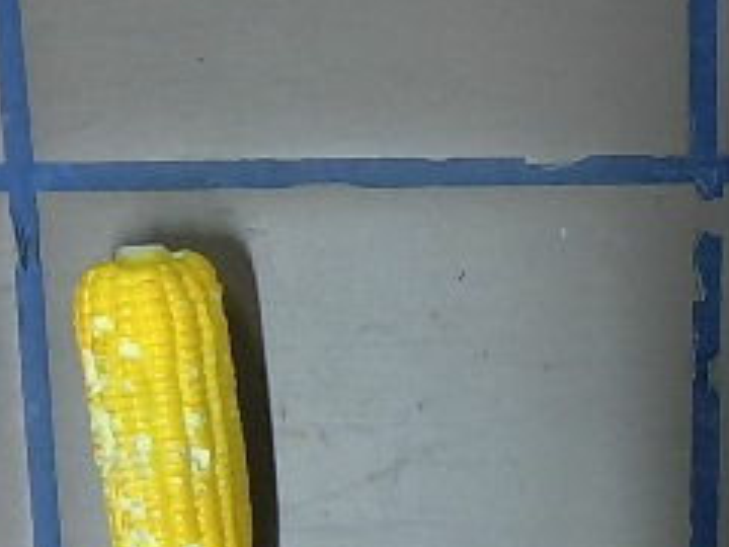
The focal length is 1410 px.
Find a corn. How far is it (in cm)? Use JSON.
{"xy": [150, 332], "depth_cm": 45.4}
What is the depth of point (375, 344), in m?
0.500
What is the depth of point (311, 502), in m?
0.511
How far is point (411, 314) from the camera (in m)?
0.498
